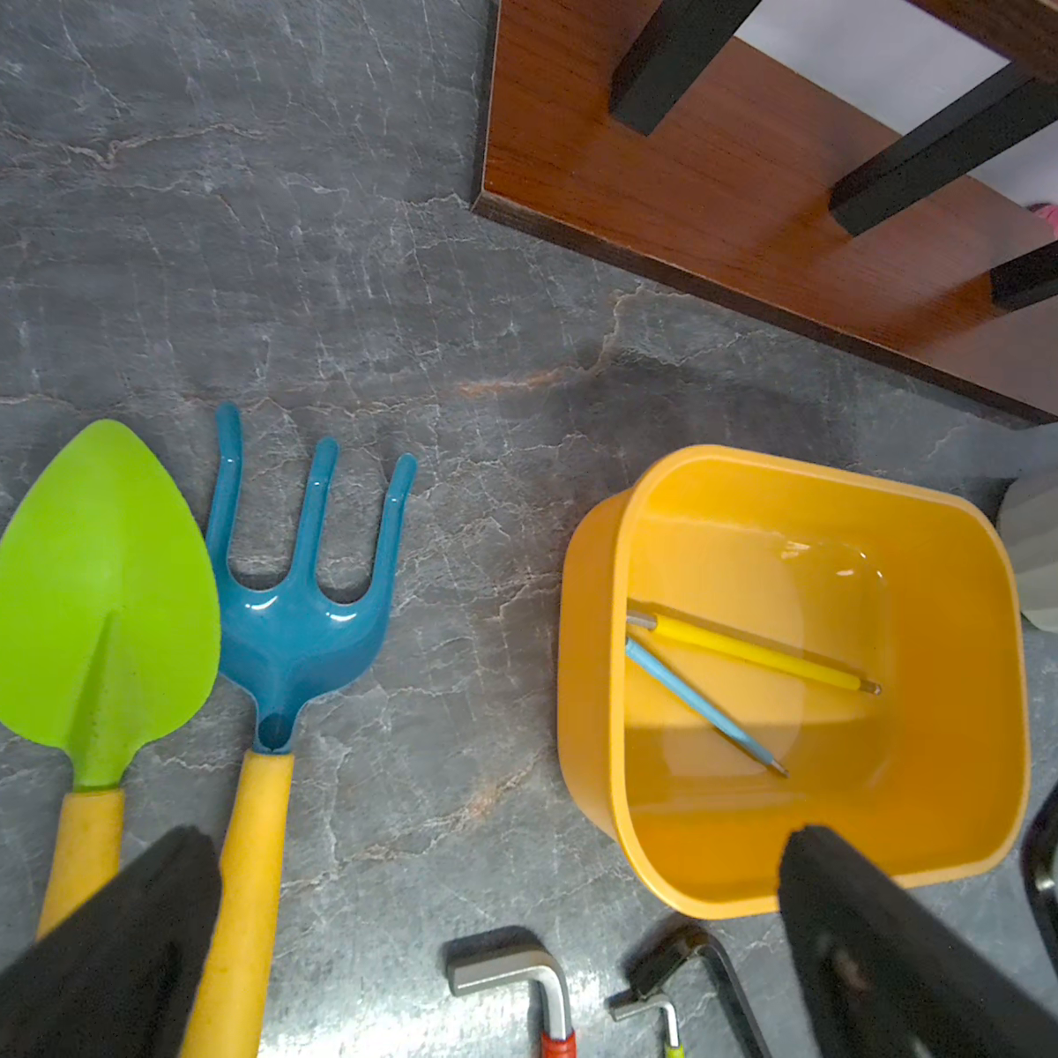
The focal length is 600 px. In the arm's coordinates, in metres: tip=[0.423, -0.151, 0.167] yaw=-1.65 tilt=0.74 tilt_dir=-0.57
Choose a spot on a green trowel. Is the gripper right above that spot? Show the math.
Green trowel: pixel (96, 629)
Where the gripper would land: (334, 725)
Gap right in the image ≈ -0.082 m
Gap up in the image ≈ 0.035 m
Image right, in the arm's axes = (cos(yaw), sin(yaw)) = (cos(-1.65), sin(-1.65)) = (-0.079, -0.997)
Image up, in the arm's axes = (-sin(yaw), cos(yaw)) = (0.997, -0.079)
Move = gap right × image right + gap up × image up = -0.082 × (-0.079, -0.997) + 0.035 × (0.997, -0.079) = (0.041, 0.079) m
Goal = tip + move = (0.423, -0.151) + (0.041, 0.079) = (0.464, -0.072) m
Distance to move = √(0.041² + 0.079²) = 0.089 m
Lined up (within 0.02 m)? 0.089 ≥ 0.02, so no
